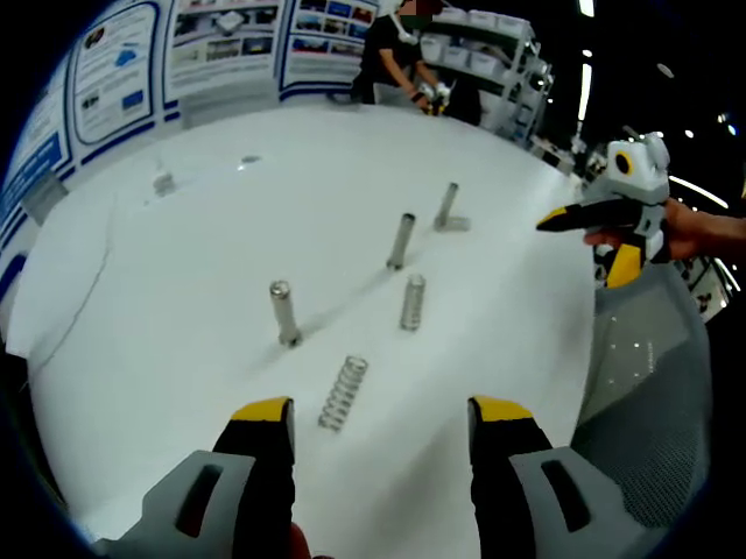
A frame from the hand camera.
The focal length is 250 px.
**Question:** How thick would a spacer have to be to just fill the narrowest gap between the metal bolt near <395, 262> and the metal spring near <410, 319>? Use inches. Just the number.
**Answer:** 0.7

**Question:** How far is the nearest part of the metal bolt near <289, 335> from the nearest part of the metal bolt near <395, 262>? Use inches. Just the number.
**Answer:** 4.3

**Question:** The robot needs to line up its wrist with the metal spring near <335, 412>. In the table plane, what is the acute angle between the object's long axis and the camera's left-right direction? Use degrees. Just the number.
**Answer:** 71

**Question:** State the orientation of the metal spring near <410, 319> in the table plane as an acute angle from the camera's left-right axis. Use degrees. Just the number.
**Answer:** 77

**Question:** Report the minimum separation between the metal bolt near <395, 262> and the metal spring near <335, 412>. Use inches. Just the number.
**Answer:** 3.9

